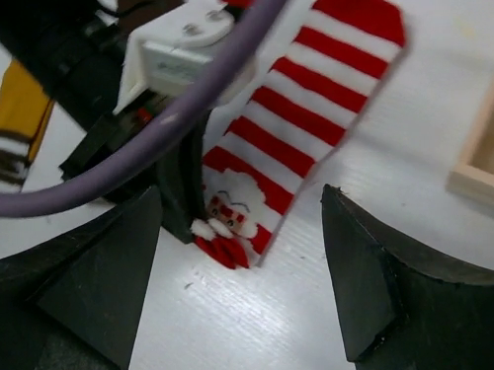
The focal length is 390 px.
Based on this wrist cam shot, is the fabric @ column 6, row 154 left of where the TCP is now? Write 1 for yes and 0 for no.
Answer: 1
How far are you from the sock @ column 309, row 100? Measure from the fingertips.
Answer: approx. 0.162 meters
